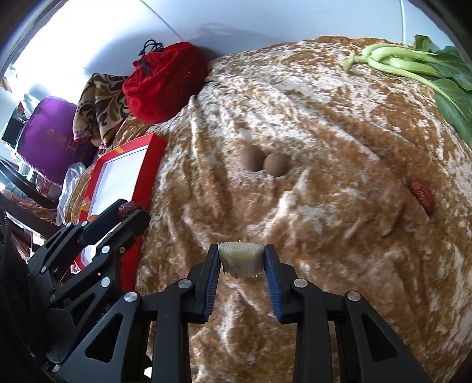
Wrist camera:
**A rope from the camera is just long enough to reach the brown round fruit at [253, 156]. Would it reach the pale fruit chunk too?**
yes

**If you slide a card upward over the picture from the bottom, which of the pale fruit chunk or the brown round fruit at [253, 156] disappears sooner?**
the pale fruit chunk

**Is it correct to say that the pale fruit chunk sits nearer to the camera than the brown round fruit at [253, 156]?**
yes

